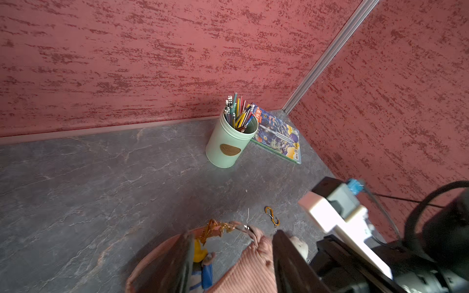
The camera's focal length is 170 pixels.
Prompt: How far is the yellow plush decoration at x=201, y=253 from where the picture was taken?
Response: about 32.4 centimetres

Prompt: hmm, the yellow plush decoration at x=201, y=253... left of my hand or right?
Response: left

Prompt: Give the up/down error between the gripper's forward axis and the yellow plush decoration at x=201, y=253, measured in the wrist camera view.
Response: down by 23.6 centimetres

